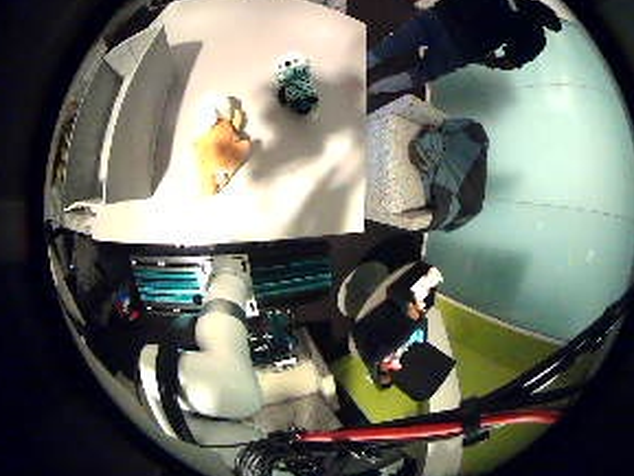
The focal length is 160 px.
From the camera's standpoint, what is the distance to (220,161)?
241 millimetres

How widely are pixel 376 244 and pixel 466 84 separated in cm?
218.5

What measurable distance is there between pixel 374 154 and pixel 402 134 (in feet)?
0.76

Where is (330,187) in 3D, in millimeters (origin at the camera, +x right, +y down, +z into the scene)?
(32, -128, 404)

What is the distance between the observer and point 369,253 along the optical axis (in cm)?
150.6

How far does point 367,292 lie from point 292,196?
4.807 feet

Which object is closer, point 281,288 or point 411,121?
point 281,288

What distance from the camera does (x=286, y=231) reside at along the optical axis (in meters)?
0.39

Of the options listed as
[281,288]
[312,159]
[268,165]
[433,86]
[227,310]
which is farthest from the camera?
[433,86]

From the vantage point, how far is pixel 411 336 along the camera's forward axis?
2.502ft

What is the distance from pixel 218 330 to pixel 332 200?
364 mm

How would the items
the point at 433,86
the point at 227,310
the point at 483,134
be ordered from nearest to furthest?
1. the point at 227,310
2. the point at 483,134
3. the point at 433,86

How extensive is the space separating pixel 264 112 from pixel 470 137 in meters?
1.29

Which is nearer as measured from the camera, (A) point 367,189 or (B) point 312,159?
(B) point 312,159

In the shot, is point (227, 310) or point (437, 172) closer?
point (227, 310)

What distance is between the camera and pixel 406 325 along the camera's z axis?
74.6 cm

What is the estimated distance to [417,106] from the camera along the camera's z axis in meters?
0.64

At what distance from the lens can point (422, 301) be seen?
0.97 m

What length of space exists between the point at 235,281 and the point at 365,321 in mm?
837

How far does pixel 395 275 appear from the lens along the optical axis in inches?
39.67

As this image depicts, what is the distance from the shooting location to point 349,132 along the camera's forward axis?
0.38 m

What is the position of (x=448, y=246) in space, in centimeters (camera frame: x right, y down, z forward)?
(157.5, 17.0, 161.6)

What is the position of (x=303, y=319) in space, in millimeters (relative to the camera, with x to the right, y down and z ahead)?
(-128, 708, 1392)
